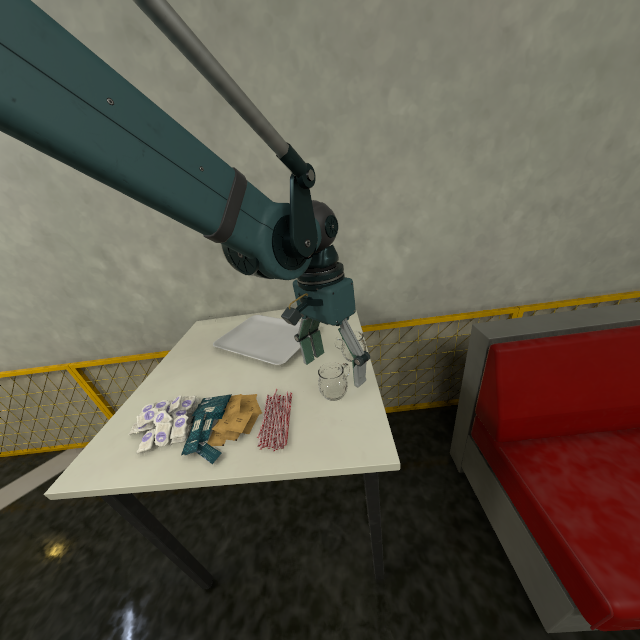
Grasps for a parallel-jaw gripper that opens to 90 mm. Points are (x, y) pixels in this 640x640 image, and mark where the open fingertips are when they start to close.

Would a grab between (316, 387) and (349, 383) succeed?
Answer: Yes

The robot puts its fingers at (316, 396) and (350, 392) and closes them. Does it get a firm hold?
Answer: No

